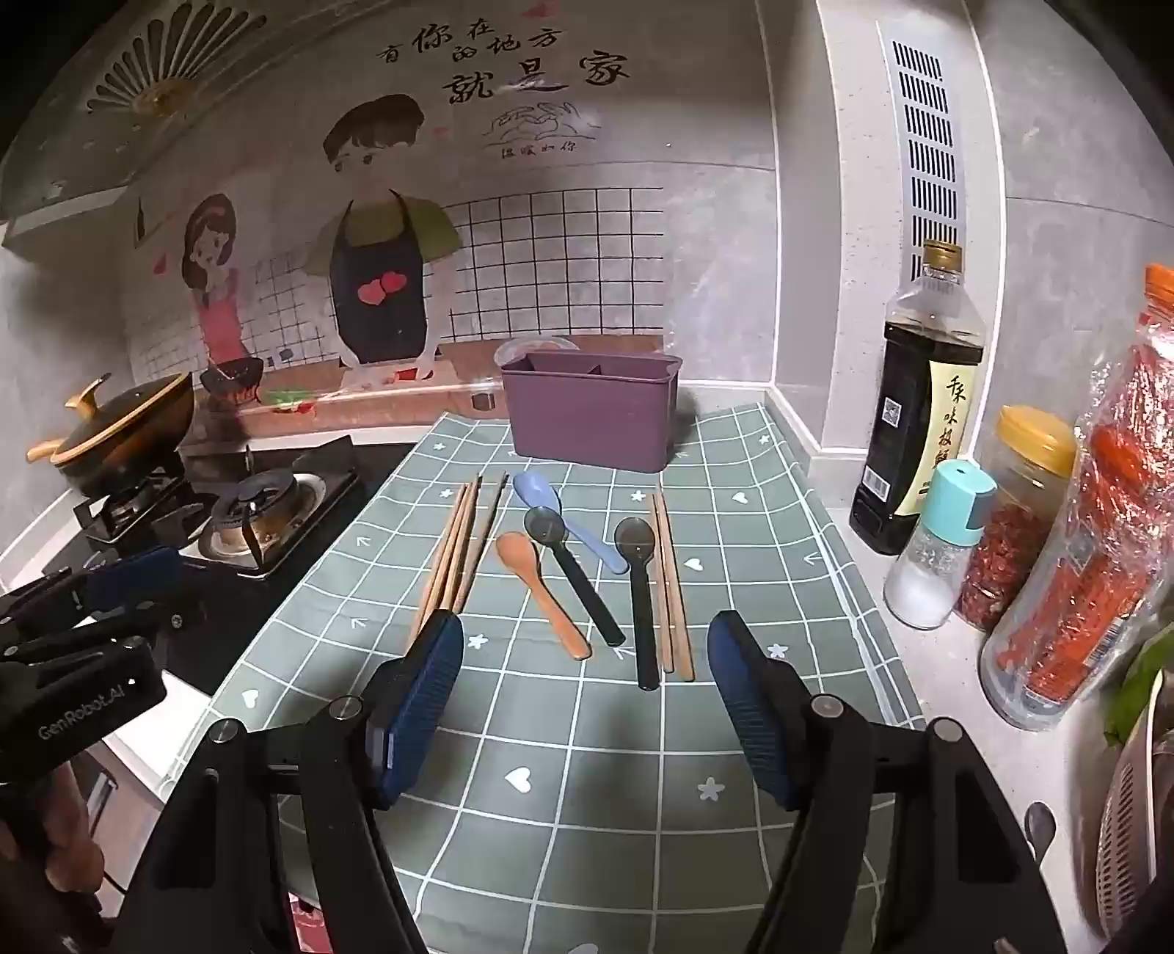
the cartoon cooking decal at x=373, y=249 depth from viewpoint = 51.1cm
the purple utensil holder at x=577, y=405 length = 18.3cm
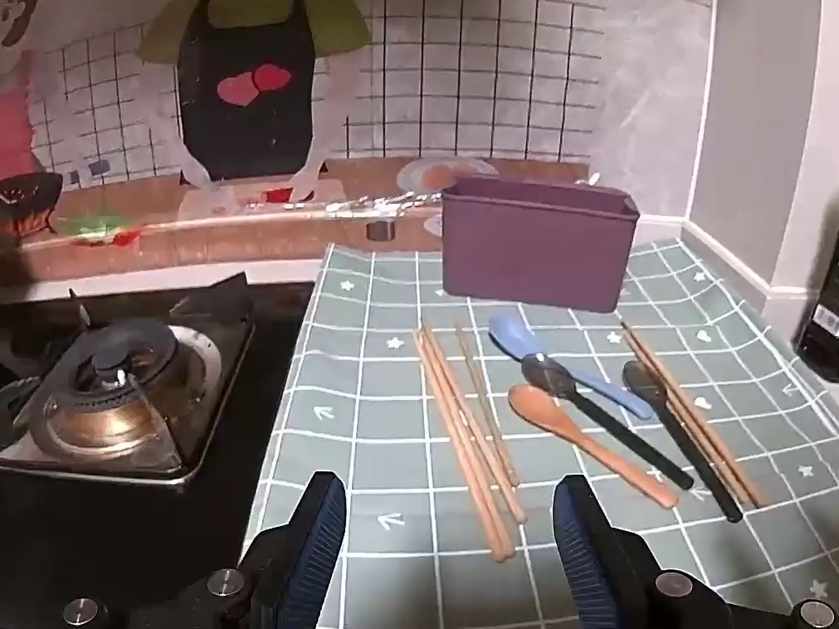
the pan at x=18, y=202 depth from viewpoint = 49.7cm
